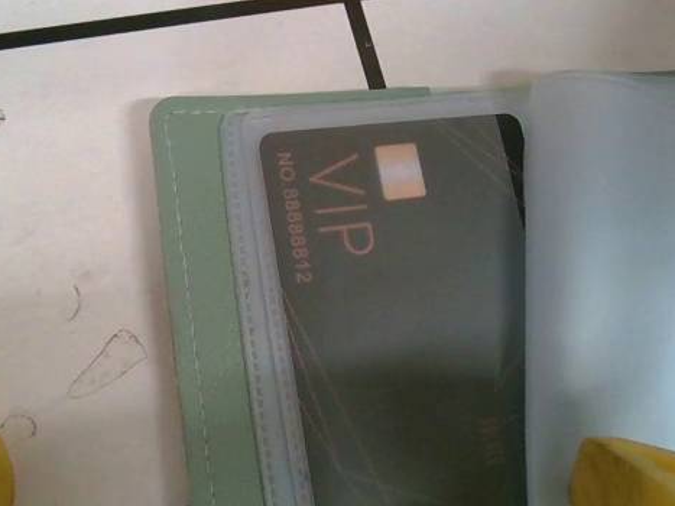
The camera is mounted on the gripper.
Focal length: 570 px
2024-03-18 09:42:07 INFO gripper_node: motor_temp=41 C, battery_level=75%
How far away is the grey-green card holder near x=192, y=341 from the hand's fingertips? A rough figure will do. That's about 0.03 metres.
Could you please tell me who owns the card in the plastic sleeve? I can't tell who owns the card from this photo.
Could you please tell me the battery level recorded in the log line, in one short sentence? The recorded battery level is 75%.
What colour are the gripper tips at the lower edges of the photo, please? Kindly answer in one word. Yellow
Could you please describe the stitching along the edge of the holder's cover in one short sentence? A line of pale, dashed stitching runs along the edge of the cover.
